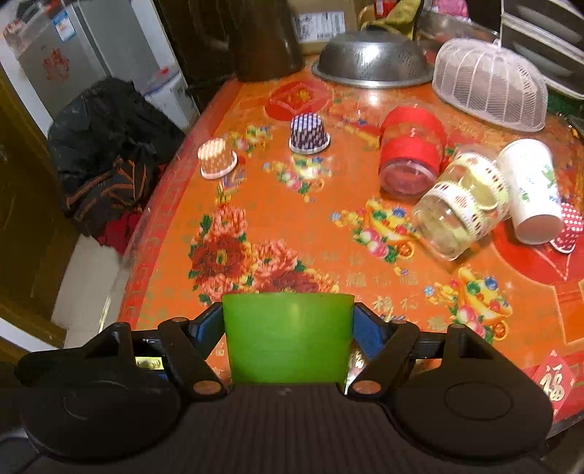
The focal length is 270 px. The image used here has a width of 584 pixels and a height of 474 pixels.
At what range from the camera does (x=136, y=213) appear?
85.6 centimetres

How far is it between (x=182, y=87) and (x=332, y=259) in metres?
1.239

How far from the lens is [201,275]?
0.814ft

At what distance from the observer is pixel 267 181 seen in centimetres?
30.2

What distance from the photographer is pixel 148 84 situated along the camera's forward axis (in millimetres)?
1141

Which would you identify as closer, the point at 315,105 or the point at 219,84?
the point at 315,105

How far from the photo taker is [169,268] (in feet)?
0.856

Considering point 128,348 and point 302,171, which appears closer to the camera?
point 128,348

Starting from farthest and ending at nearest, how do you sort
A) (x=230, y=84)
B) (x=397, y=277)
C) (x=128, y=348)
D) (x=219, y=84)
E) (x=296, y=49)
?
(x=219, y=84)
(x=230, y=84)
(x=296, y=49)
(x=397, y=277)
(x=128, y=348)

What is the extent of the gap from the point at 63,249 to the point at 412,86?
205.5cm

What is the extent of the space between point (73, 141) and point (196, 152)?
2.818 feet

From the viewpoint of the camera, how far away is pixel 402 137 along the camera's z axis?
0.704 ft

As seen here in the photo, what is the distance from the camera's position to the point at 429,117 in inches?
8.28

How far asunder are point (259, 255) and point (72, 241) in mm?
1950

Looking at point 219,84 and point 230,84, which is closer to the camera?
point 230,84

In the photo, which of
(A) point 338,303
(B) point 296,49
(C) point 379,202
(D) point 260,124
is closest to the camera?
(A) point 338,303

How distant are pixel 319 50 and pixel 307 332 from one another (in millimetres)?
687

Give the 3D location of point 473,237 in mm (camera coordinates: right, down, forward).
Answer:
(136, -4, 166)

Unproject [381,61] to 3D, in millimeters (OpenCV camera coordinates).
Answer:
(165, -321, 380)

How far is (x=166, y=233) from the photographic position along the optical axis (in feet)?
0.951

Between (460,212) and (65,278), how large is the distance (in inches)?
81.28

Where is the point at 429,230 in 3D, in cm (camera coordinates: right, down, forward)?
(11.3, -1.0, 19.8)

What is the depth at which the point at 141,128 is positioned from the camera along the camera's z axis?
862mm
